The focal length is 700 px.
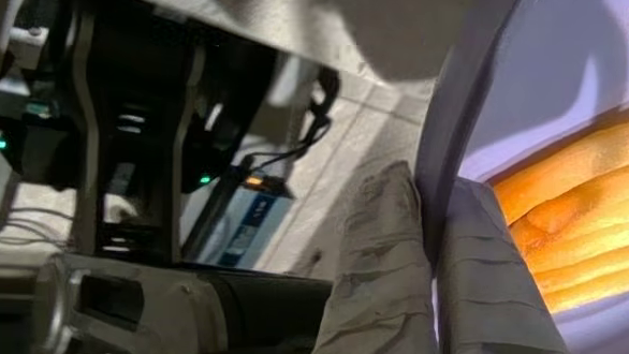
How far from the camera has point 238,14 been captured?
0.219 m

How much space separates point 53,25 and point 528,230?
0.802 meters

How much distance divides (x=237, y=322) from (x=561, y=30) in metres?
0.414

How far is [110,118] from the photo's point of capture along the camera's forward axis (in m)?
0.931

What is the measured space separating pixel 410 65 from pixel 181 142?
72.4cm

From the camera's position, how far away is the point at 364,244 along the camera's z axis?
0.109 m

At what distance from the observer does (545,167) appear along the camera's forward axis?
15.3 centimetres

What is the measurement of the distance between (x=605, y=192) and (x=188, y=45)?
0.826 meters

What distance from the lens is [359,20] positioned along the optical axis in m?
0.238

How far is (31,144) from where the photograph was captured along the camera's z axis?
970 mm

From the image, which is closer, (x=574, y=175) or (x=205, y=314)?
(x=574, y=175)

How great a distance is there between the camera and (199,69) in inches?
37.54

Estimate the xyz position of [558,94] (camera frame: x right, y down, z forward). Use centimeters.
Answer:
(5.1, -1.7, 14.3)

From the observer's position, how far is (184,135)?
3.143ft

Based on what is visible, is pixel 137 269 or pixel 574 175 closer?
pixel 574 175

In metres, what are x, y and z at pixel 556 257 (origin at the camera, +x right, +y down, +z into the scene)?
(0.060, 0.020, 0.166)

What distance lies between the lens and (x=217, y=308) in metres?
0.516

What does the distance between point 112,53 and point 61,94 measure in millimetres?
87

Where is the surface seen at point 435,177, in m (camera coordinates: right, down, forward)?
(0.020, 0.000, 0.114)

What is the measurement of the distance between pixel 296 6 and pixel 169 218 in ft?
2.373
